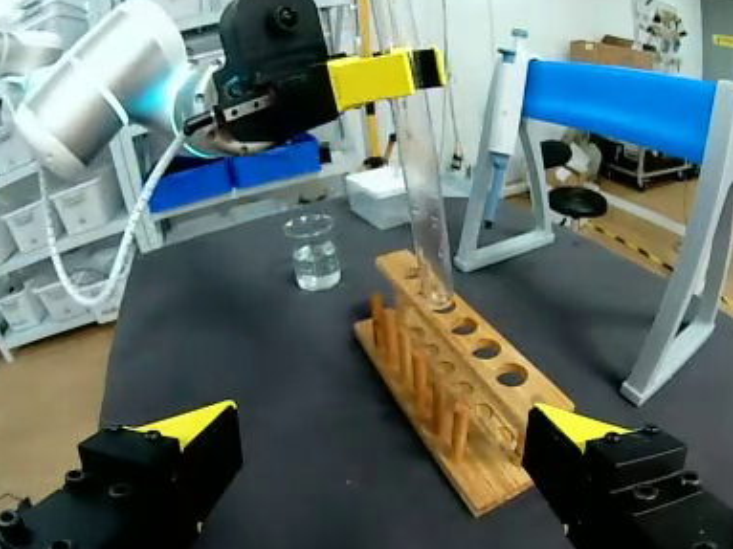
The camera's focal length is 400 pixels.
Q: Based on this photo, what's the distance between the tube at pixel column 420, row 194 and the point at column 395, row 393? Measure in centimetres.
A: About 19.7cm.
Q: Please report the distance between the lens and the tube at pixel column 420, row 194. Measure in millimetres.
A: About 211mm.
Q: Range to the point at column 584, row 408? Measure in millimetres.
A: About 298mm.
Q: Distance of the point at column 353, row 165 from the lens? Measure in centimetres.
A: About 199.2cm.
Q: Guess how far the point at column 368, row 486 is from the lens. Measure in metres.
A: About 0.273m.
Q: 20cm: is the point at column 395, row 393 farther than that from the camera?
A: Yes.
